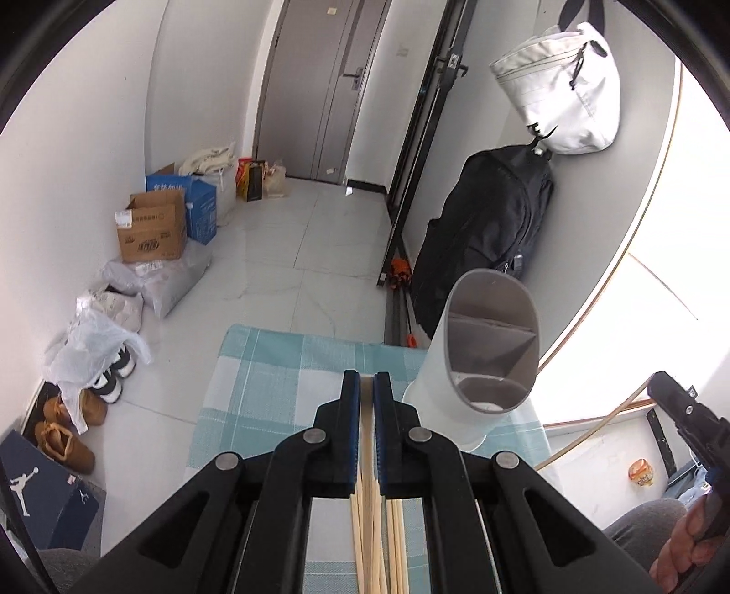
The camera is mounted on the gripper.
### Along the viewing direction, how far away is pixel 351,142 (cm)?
approx. 208.2cm

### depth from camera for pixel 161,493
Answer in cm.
approx. 43.3cm

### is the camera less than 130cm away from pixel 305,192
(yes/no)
no

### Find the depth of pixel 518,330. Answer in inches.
approx. 9.7in

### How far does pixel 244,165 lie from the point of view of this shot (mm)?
approx. 1506mm

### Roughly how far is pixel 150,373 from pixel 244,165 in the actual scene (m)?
approx. 1.413m

